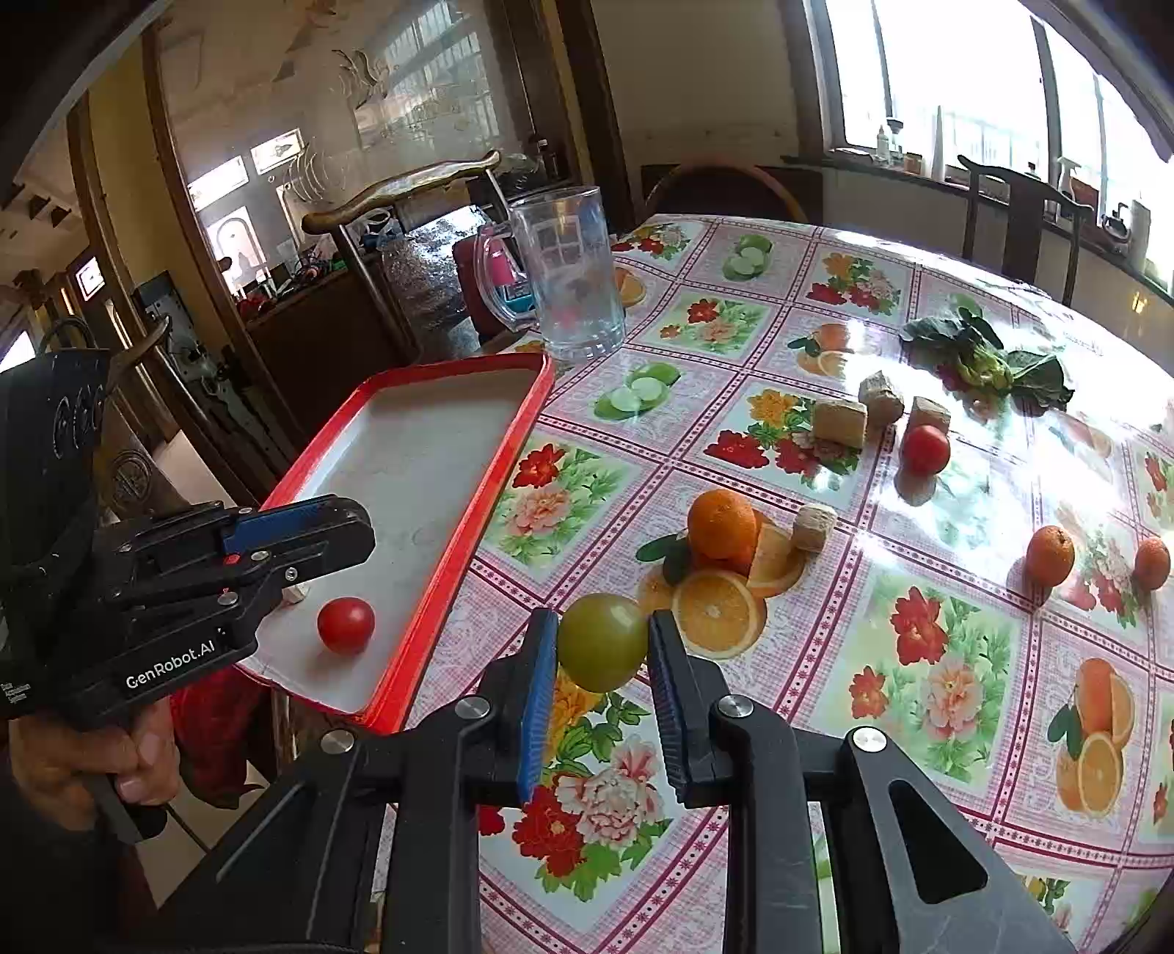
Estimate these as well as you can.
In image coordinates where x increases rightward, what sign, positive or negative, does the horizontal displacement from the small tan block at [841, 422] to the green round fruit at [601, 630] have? negative
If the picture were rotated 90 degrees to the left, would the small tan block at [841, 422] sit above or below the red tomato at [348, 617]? above
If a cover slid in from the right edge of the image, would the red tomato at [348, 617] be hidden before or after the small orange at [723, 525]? after
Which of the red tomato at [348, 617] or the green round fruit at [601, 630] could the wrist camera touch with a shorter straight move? the green round fruit
